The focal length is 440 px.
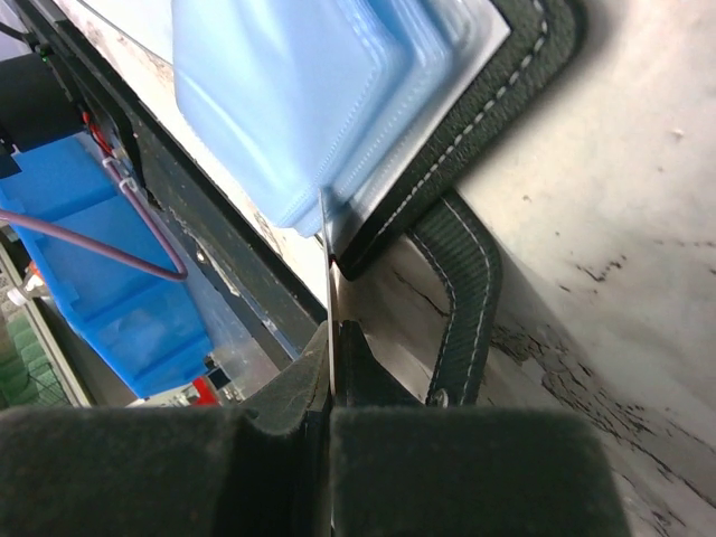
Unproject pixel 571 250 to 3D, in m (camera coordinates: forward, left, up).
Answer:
(0.073, -0.035, 0.003)

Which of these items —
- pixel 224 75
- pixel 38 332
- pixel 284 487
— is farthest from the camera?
pixel 38 332

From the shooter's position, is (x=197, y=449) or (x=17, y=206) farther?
(x=17, y=206)

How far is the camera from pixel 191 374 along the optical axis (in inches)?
24.85

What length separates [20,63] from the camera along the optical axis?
32.1cm

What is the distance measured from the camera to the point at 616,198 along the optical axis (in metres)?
0.062

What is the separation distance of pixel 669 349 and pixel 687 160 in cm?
3.1

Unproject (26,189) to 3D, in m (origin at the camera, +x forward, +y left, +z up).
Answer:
(0.502, 0.387, 0.094)

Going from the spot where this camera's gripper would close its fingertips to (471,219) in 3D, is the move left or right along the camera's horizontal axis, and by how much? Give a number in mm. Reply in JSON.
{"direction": "right", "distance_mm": 28}

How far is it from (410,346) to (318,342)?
0.117 feet

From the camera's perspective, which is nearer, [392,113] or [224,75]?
[392,113]

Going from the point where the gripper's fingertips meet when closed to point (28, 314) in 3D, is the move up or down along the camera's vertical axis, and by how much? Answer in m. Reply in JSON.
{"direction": "down", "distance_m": 0.183}

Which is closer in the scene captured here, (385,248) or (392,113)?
(392,113)

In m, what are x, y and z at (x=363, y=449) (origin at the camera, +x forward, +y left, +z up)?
(0.032, 0.000, -0.013)

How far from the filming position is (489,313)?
0.088 meters

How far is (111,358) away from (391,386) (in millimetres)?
492

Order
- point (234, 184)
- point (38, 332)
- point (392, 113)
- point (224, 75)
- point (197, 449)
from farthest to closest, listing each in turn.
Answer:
point (38, 332) → point (234, 184) → point (224, 75) → point (392, 113) → point (197, 449)

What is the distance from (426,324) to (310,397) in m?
0.052

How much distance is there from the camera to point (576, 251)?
0.072 metres

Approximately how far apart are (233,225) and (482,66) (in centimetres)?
19.8

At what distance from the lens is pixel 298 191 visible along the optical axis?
113 mm

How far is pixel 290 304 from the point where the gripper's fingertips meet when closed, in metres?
0.086

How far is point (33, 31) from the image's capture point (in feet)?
1.173

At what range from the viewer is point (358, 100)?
0.074m

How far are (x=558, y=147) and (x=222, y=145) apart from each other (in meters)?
0.098

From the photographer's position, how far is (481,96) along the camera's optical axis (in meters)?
0.065

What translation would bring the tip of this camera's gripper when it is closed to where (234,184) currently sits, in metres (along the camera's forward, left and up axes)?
(0.041, 0.049, 0.057)
